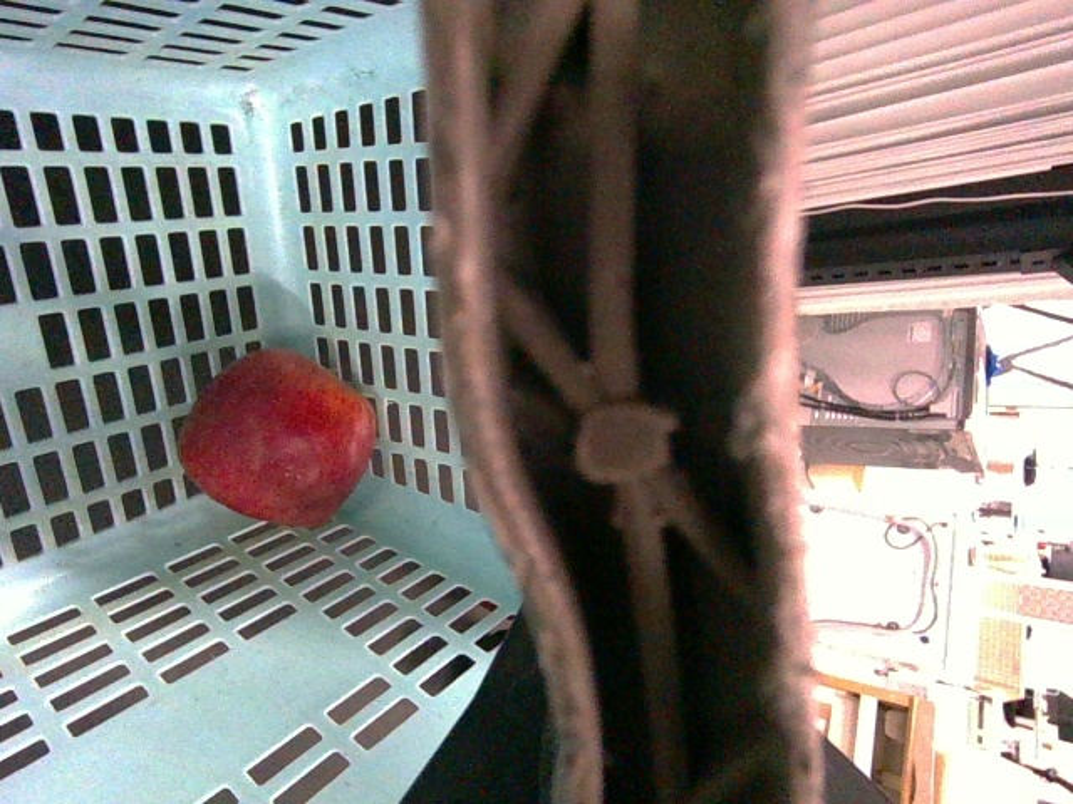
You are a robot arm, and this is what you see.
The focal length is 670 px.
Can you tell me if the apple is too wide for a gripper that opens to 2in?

yes

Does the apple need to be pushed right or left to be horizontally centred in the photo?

right

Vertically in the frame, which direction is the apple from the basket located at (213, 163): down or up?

down

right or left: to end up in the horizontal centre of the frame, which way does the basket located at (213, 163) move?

right

